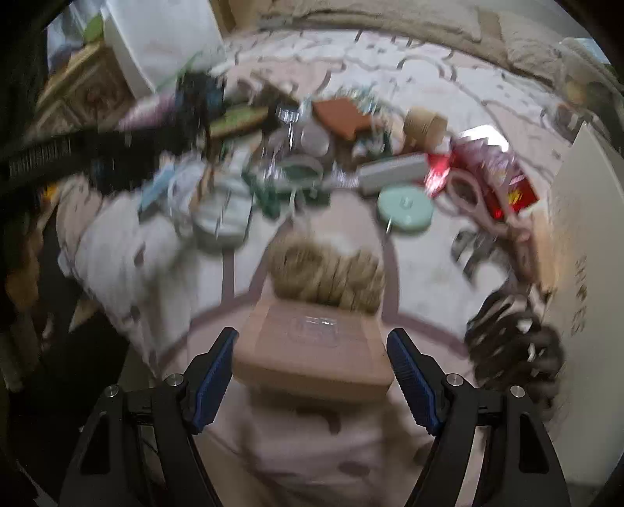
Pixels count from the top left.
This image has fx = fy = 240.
[request] Depth reading at the surface at 464,298?
[reply] The distance between the lens and the surface at 464,298 is 15.6 cm.
[request] Of the two, the tan box at pixel 312,351 and the surface at 197,197, which one is farther back?
[reply] Of the tan box at pixel 312,351 and the surface at 197,197, the more remote from the camera is the surface at 197,197.
[request] The surface at 278,138 farther than the surface at 334,431 by?
[reply] Depth-wise, the surface at 278,138 exceeds the surface at 334,431 by 10.0 cm.
[request] Is the separation between the surface at 479,167 and the camera under 8 cm? Reply YES or NO.
[reply] NO.
[request] Where along the depth axis is the surface at 252,121, counting from the camera?
[reply] The estimated depth of the surface at 252,121 from the camera is 23.7 cm.
[request] What depth would a depth sensor at the camera report for the surface at 408,219?
[reply] Looking through the camera, the surface at 408,219 is about 18.3 cm away.
